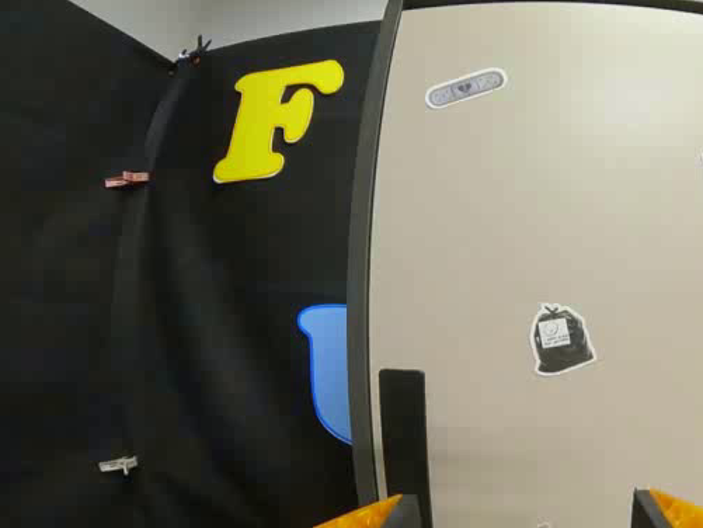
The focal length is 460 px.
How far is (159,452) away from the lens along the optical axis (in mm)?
891

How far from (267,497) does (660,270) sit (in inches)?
34.58

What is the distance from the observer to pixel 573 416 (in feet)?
0.853

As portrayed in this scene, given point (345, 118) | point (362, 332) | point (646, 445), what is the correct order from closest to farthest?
1. point (646, 445)
2. point (362, 332)
3. point (345, 118)

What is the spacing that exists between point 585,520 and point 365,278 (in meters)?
0.259

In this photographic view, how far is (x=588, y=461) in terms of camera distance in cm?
25.1

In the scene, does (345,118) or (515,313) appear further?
(345,118)

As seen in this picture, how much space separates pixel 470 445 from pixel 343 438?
21.80 inches

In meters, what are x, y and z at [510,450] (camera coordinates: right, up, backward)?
(0.101, -0.146, -0.276)

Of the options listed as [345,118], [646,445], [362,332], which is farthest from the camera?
[345,118]

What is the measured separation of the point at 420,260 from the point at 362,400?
0.408 ft

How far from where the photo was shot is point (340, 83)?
0.853 metres

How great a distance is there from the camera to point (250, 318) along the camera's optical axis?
34.32 inches

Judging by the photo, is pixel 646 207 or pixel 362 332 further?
pixel 362 332

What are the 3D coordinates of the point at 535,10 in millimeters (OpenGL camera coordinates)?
(126, 249, -311)

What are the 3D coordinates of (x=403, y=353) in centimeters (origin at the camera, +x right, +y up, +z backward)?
(3.5, -7.1, -31.8)

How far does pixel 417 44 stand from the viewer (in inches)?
13.88

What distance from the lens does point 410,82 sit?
0.349 m

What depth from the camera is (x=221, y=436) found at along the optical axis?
860mm

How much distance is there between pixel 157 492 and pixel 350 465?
0.514m

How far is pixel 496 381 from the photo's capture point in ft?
0.941

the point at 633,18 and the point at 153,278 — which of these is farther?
the point at 153,278

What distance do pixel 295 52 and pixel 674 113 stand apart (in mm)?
841
